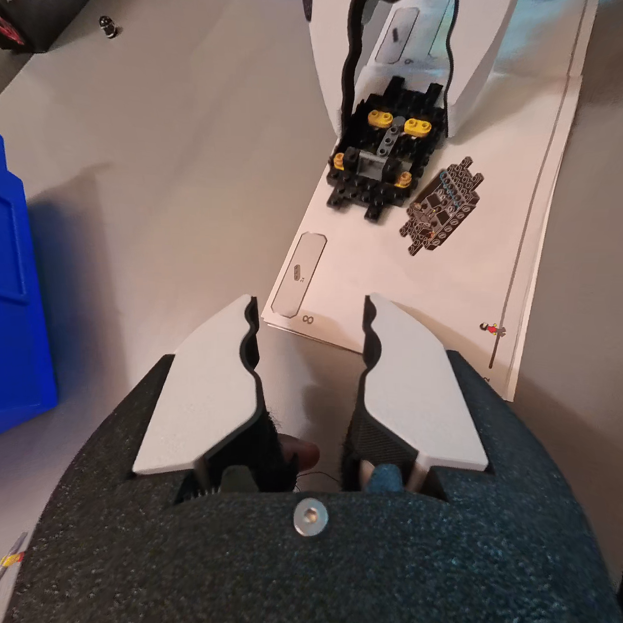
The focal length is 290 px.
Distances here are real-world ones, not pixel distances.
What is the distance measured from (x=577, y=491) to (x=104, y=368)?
0.248 m

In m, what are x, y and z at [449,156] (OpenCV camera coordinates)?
(0.082, -0.092, 0.174)

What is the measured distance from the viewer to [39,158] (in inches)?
10.06

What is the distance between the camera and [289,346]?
0.524 ft

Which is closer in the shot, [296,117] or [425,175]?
[425,175]

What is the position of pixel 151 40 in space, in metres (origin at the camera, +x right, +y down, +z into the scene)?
(-0.150, -0.253, 0.274)

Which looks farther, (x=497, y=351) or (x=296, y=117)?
(x=296, y=117)

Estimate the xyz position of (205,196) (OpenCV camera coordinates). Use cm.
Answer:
(-7.5, -8.1, 20.5)

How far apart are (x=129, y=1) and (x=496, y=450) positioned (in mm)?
480

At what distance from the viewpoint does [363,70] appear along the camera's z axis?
20.6cm

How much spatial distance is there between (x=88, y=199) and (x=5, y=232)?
2.57 inches

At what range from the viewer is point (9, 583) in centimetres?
15.1

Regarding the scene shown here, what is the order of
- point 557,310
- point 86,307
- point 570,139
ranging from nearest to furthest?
point 557,310, point 570,139, point 86,307

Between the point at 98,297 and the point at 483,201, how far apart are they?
24.9 cm

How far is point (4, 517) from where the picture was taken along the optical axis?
163 mm

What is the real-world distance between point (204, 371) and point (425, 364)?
6.6 centimetres

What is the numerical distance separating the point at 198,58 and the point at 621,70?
0.297 meters

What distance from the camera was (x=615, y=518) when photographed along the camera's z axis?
11.1 cm

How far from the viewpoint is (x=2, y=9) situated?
0.894 ft

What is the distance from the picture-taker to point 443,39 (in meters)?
0.199

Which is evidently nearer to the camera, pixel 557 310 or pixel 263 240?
pixel 557 310

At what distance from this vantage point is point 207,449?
64mm

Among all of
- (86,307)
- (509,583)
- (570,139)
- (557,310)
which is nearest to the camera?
(509,583)
